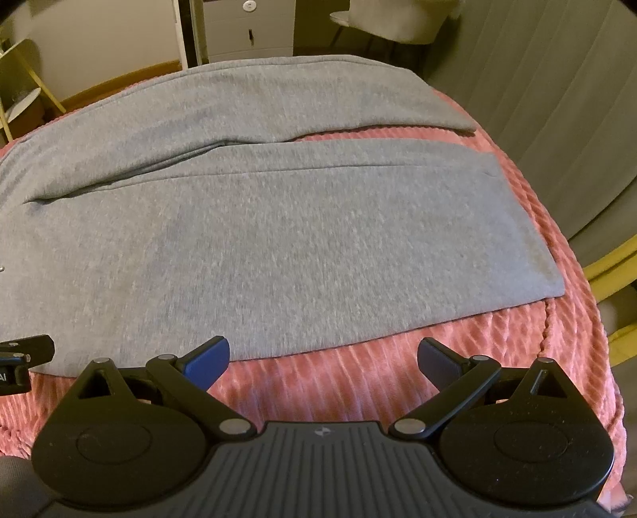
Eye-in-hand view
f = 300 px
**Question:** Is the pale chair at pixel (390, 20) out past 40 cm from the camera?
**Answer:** Yep

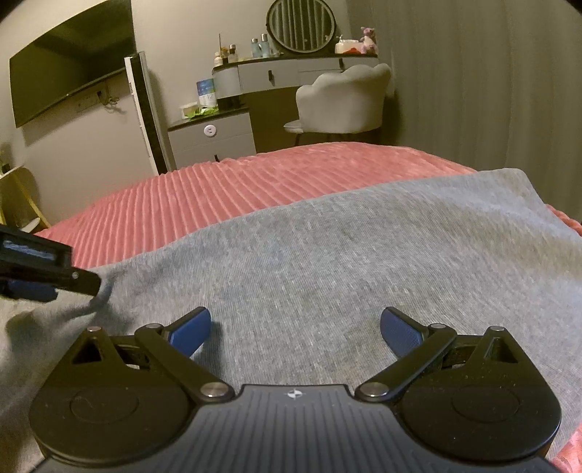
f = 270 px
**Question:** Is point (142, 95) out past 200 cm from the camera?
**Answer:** Nope

